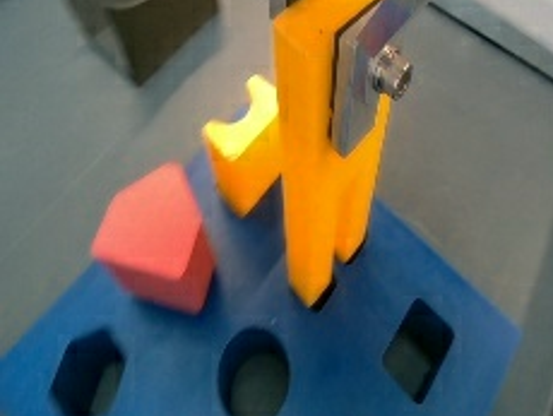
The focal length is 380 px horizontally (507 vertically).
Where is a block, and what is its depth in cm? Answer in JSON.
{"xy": [152, 236], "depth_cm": 19.8}
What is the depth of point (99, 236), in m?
0.198
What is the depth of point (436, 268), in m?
0.244
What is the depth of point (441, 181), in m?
0.331
